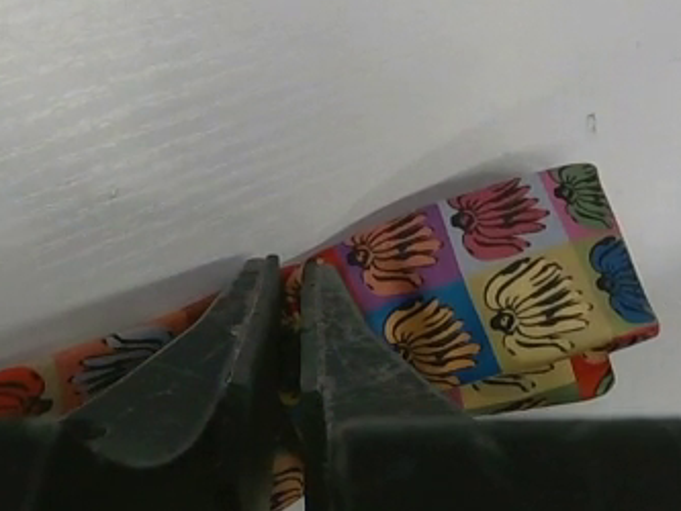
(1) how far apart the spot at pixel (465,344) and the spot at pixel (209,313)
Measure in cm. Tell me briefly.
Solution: 5.6 centimeters
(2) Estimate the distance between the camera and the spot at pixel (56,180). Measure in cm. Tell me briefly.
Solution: It's about 12.9 centimeters away.
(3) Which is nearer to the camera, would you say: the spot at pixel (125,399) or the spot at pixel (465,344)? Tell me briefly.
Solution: The spot at pixel (125,399), it seems.
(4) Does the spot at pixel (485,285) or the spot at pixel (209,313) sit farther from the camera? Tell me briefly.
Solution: The more distant is the spot at pixel (485,285).
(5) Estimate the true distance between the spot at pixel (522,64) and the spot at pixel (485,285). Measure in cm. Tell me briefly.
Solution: approx 5.6 centimeters
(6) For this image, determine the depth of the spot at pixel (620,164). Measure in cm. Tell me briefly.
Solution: Depth: 20.4 centimeters.
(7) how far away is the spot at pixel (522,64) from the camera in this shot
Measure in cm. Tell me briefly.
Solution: 18.0 centimeters.
